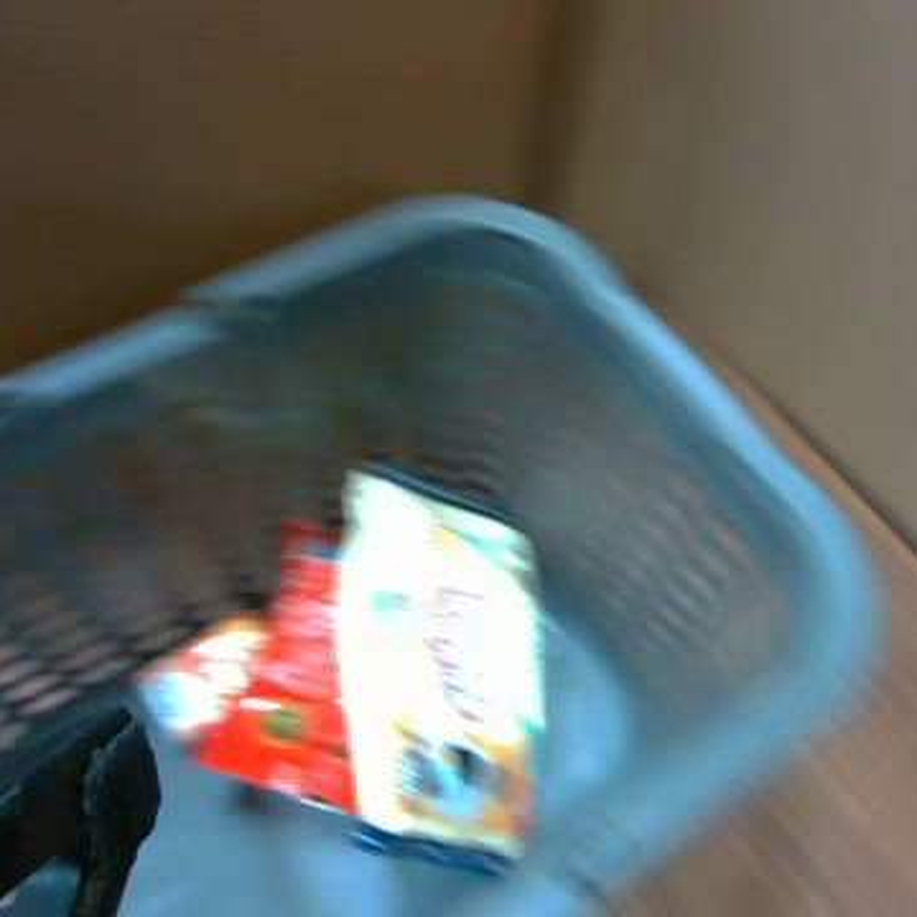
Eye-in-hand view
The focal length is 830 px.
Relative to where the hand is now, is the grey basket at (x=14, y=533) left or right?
Left.
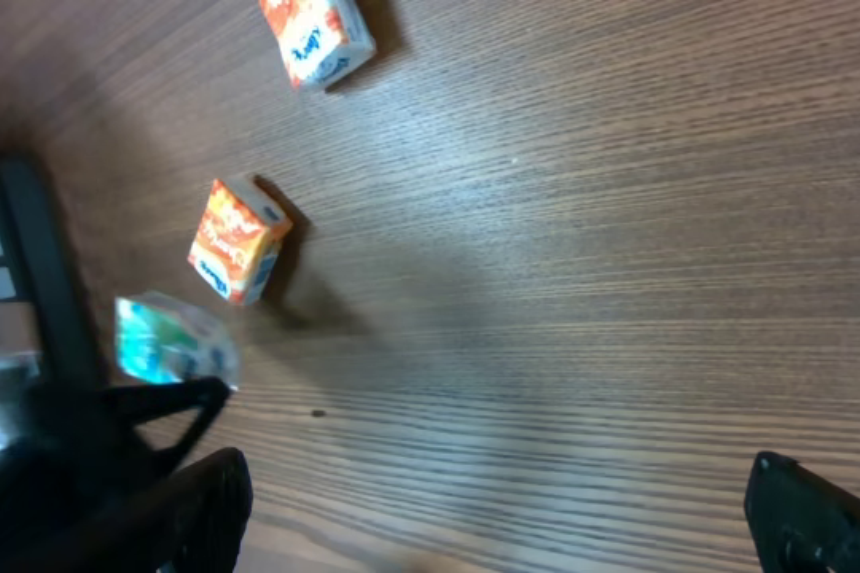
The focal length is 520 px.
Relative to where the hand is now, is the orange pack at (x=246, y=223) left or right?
Left.
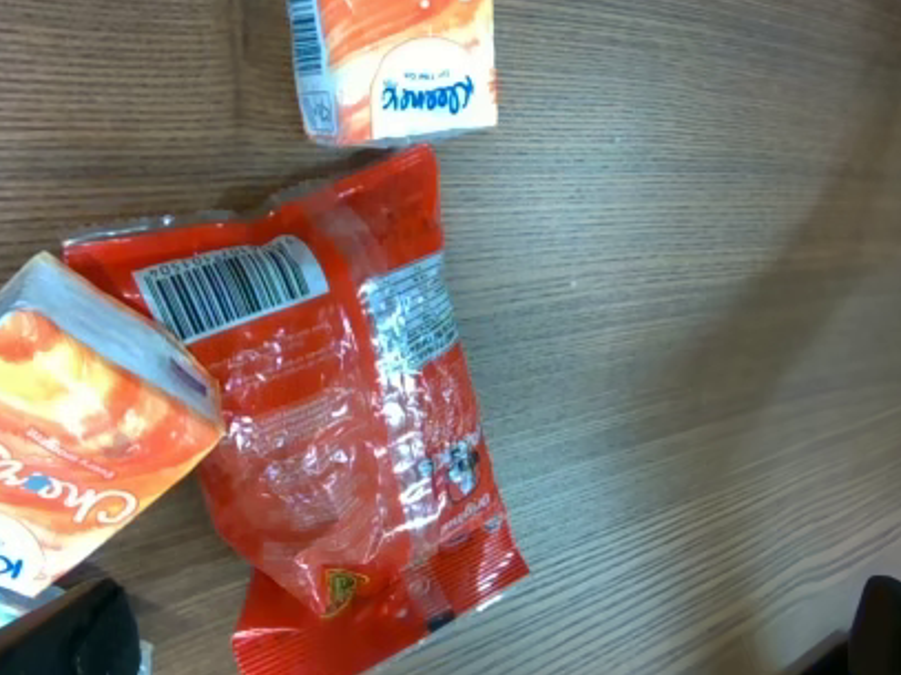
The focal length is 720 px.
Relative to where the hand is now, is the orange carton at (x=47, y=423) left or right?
Left.
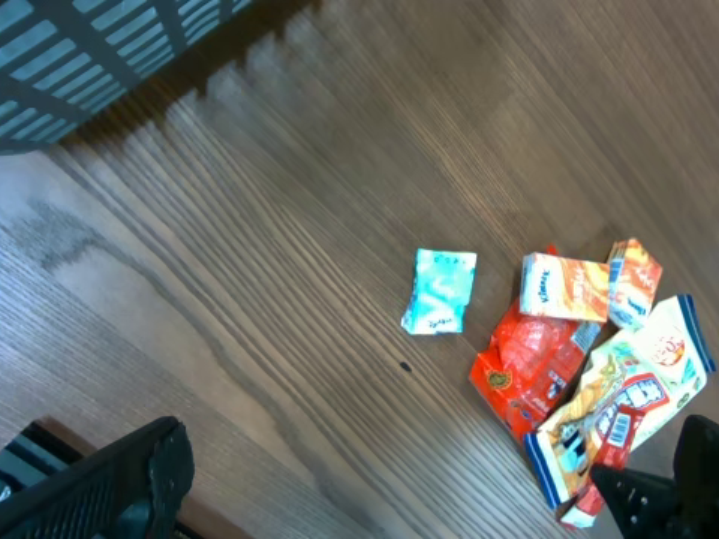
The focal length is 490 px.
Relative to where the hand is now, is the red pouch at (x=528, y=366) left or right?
Right.
